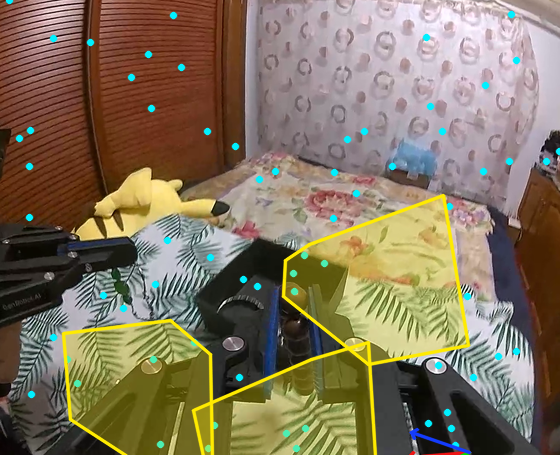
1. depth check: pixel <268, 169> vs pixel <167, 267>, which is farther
Pixel <268, 169>
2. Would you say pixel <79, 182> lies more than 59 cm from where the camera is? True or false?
True
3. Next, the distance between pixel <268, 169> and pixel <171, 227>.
Approximately 98.0 cm
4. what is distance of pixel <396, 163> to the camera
Approximately 181.6 cm
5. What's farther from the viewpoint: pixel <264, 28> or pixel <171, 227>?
Pixel <264, 28>
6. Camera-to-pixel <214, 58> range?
Approximately 113.0 cm
